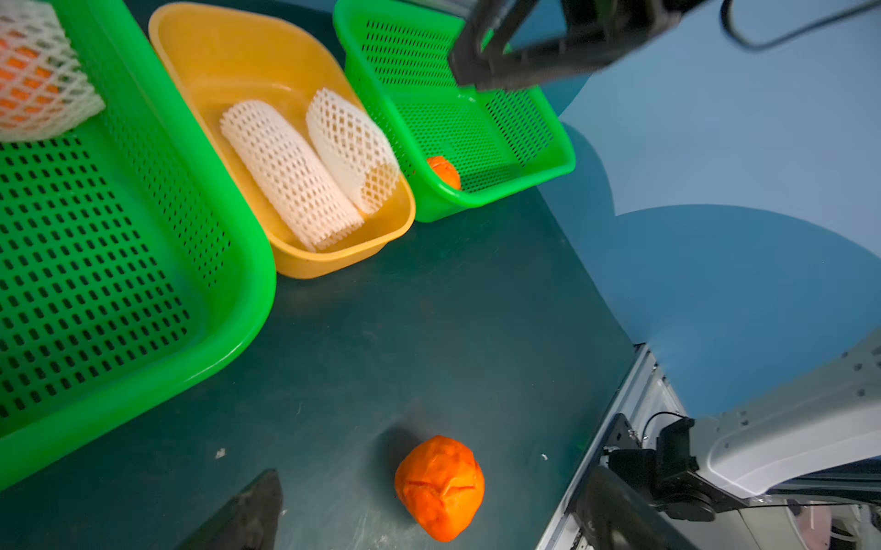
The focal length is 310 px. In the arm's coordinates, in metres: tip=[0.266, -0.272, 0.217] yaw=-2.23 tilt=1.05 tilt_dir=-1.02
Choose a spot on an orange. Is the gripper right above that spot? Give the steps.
Orange: pixel (438, 478)
Going straight down, the gripper lands at: (301, 464)
Offset right in the image ≈ 0.096 m
Offset up in the image ≈ -0.008 m
Image right, in the arm's axes = (cos(yaw), sin(yaw)) = (cos(-2.23), sin(-2.23)) = (-0.612, -0.790)
Image up, in the arm's axes = (-sin(yaw), cos(yaw)) = (0.790, -0.612)
Move = offset right * image right + offset up * image up = 0.096 * (-0.612, -0.790) + (-0.008) * (0.790, -0.612) = (-0.065, -0.071) m
Target = tip + move = (0.266, -0.272) + (-0.065, -0.071) = (0.201, -0.343) m
Distance to move = sqrt((-0.065)^2 + (-0.071)^2) = 0.096 m
Lined up (within 0.02 m)? 0.096 >= 0.02, so no
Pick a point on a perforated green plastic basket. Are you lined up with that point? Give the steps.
Perforated green plastic basket: pixel (139, 266)
Going straight down, the gripper lands at: (301, 464)
Offset right in the image ≈ -0.141 m
Offset up in the image ≈ 0.123 m
Image right, in the arm's axes = (cos(yaw), sin(yaw)) = (cos(-2.23), sin(-2.23)) = (-0.612, -0.790)
Image up, in the arm's axes = (-sin(yaw), cos(yaw)) = (0.790, -0.612)
Move = offset right * image right + offset up * image up = -0.141 * (-0.612, -0.790) + 0.123 * (0.790, -0.612) = (0.183, 0.036) m
Target = tip + move = (0.266, -0.272) + (0.183, 0.036) = (0.449, -0.236) m
Distance to move = sqrt(0.183^2 + 0.036^2) = 0.187 m
Lined up (within 0.02 m)? 0.187 >= 0.02, so no
